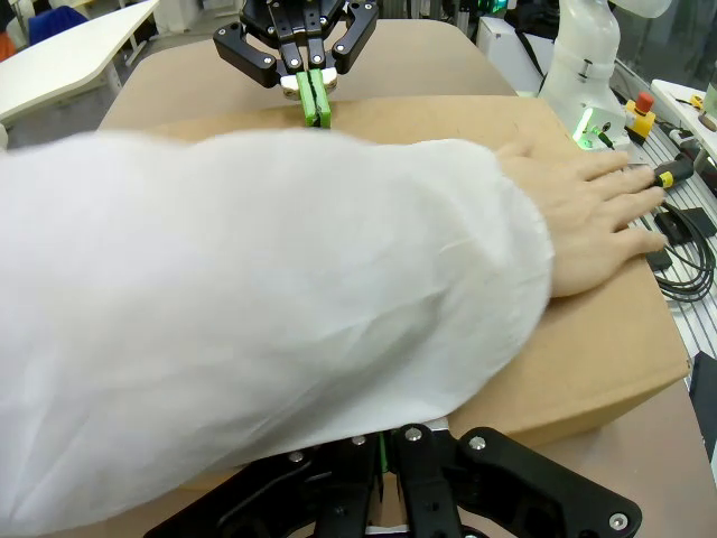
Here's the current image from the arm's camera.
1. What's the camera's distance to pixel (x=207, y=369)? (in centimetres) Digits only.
7.8
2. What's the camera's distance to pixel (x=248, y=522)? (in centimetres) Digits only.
7.7
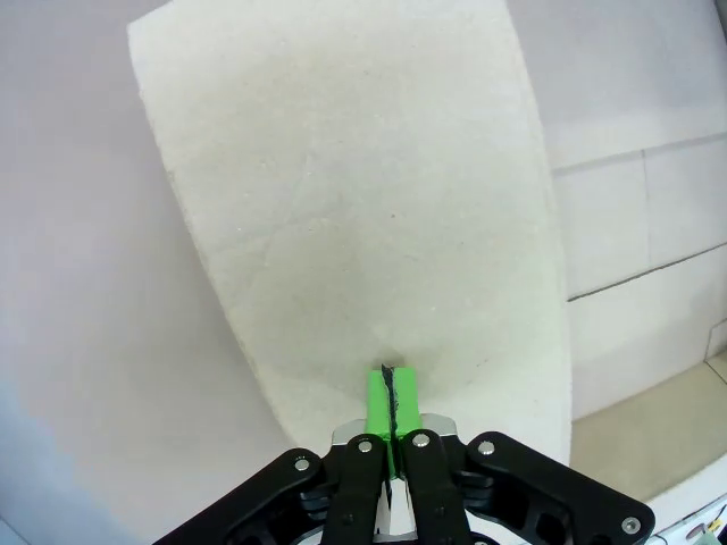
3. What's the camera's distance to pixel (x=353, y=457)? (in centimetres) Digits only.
10.0
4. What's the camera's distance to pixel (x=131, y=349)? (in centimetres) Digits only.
27.9
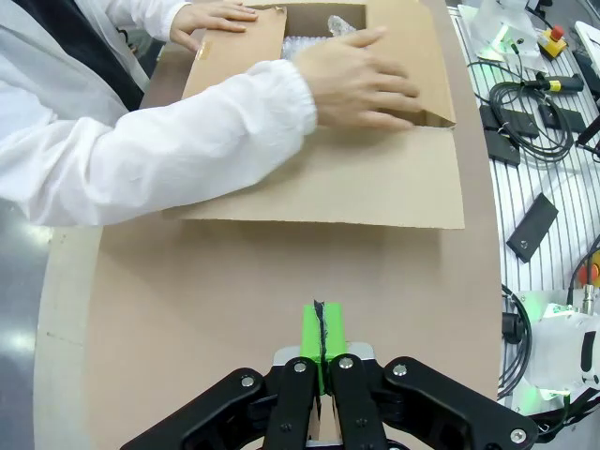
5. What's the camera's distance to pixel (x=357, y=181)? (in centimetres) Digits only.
36.0
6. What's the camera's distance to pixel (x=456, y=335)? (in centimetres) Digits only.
39.6
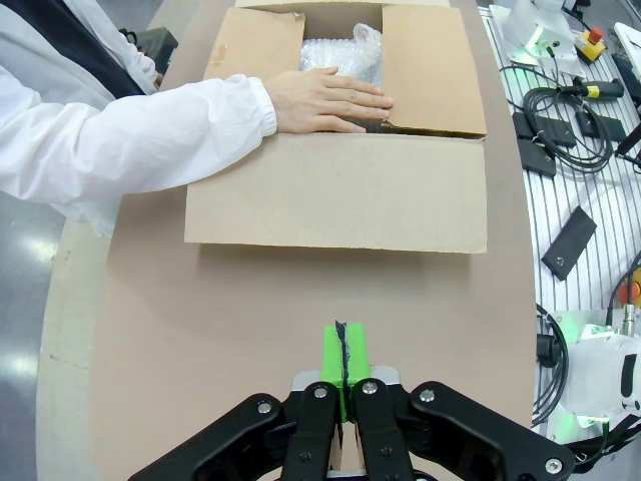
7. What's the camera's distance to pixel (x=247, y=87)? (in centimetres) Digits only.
36.1
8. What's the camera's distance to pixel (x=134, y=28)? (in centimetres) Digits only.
197.6
